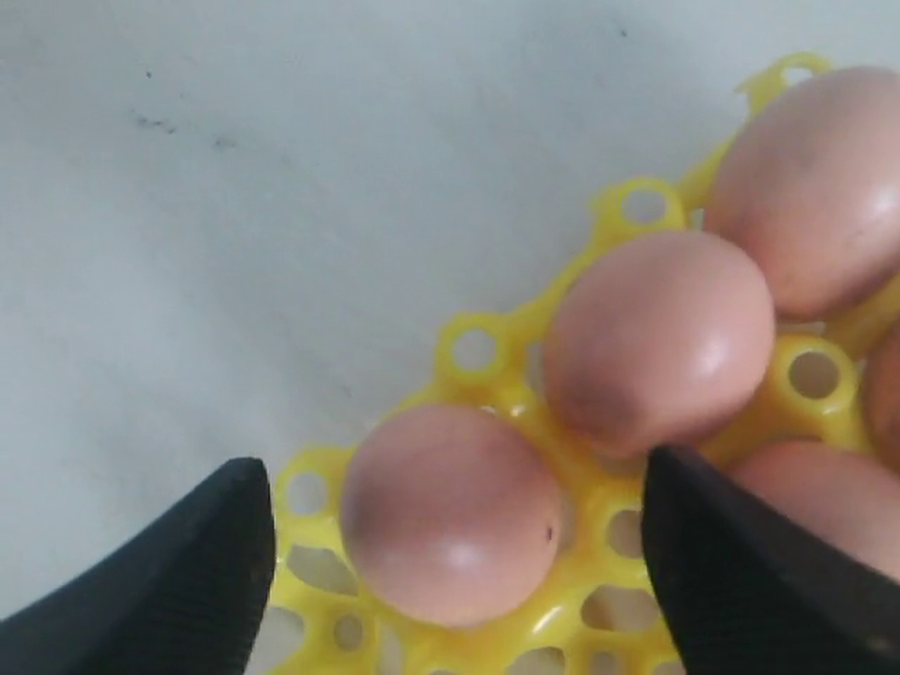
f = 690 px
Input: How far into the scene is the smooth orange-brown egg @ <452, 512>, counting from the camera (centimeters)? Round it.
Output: 12
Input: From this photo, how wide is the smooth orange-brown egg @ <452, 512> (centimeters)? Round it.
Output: 4
